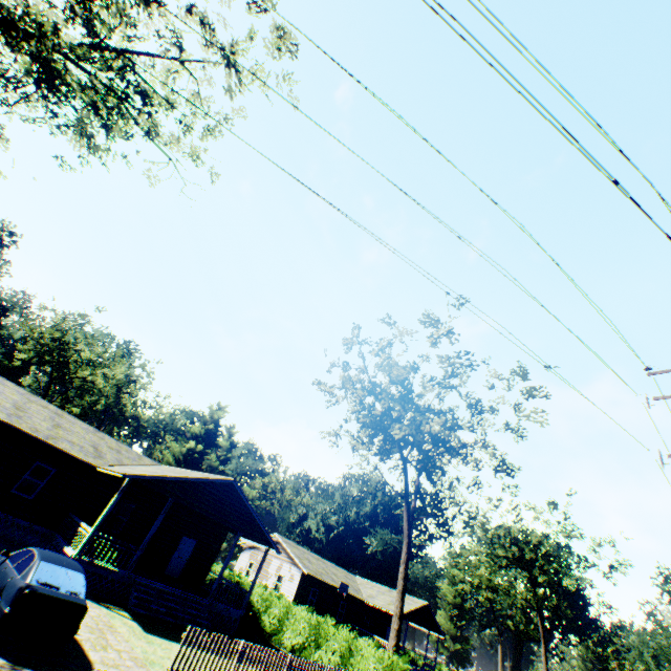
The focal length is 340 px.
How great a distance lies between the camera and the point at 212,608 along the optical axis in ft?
60.2

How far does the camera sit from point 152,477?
16812 millimetres

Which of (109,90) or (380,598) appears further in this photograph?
(380,598)

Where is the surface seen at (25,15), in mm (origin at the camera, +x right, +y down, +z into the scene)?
(-10100, -10442, 10938)

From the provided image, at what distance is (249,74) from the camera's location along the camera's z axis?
47.9ft

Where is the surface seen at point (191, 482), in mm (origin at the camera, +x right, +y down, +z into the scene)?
(-8003, 8178, 18625)

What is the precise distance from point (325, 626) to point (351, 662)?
265 cm

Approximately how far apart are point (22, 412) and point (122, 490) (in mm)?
7864

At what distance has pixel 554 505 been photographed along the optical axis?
3981 centimetres

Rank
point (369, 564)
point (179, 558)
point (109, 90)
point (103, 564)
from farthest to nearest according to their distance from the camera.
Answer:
point (369, 564), point (179, 558), point (103, 564), point (109, 90)

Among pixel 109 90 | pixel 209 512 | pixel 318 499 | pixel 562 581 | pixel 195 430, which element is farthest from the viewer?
pixel 318 499

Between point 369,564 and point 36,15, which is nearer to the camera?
point 36,15

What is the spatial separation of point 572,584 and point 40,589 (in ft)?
162

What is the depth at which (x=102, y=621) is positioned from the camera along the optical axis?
40.0 ft

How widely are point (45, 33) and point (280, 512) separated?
68.7m

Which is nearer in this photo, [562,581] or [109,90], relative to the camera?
[109,90]

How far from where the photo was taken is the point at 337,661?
18.7 meters

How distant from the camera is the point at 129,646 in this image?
1107cm

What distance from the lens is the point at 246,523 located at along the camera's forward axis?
20609mm

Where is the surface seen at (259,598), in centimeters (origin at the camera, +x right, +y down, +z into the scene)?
(-554, 1915, 2447)

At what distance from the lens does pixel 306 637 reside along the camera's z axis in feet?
67.2

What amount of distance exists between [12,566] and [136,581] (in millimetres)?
8286

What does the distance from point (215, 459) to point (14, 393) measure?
171 feet
